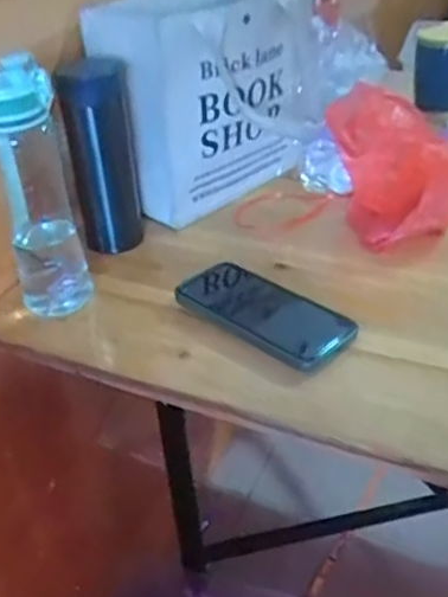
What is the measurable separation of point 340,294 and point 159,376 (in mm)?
201

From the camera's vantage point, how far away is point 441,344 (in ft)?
1.90

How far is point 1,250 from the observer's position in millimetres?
653

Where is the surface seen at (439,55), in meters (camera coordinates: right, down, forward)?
(0.313, -0.354, 0.992)

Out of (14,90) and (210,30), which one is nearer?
(14,90)

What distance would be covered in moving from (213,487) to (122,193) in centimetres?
81.4

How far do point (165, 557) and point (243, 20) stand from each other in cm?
90.4

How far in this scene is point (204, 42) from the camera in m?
0.69

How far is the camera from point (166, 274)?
2.311ft

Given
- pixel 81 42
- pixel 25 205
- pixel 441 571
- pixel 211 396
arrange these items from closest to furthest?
pixel 211 396 < pixel 25 205 < pixel 81 42 < pixel 441 571

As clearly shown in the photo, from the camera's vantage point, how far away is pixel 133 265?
2.352ft

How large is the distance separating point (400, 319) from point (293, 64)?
35.4 cm

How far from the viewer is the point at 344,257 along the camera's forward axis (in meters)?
0.70

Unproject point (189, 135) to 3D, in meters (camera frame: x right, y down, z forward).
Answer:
(-0.039, -0.180, 0.740)

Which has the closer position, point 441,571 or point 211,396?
point 211,396

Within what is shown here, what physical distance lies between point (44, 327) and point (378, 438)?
0.32m

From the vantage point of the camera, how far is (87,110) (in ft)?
2.19

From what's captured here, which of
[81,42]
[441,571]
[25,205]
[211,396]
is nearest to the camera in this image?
[211,396]

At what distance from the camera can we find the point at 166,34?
0.66 m

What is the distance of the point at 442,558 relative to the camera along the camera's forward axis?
1.23 metres

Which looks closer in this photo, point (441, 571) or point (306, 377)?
point (306, 377)

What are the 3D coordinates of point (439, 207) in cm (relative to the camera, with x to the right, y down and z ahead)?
(21.4, -9.0, 67.6)

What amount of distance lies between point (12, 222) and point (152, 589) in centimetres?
79.3
